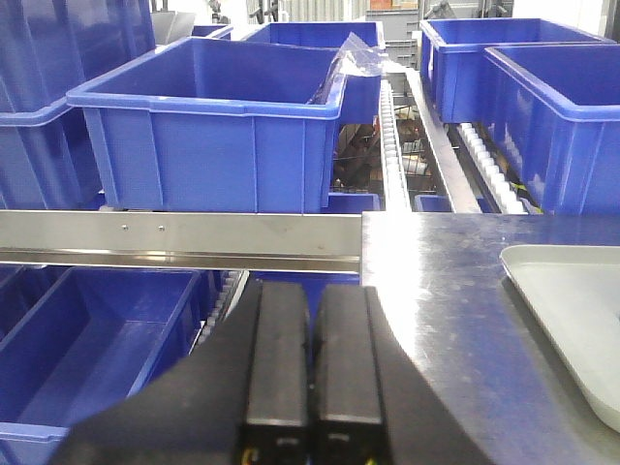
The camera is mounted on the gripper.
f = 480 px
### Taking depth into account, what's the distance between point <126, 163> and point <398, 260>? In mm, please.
376 millimetres

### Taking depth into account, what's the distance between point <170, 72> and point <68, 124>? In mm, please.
260 millimetres

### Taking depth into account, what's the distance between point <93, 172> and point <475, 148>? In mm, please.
675 millimetres

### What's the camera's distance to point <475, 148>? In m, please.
It's 0.917 metres away.

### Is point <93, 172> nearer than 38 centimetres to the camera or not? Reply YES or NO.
NO

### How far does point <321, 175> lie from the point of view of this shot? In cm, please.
I'd say 62.9 centimetres.

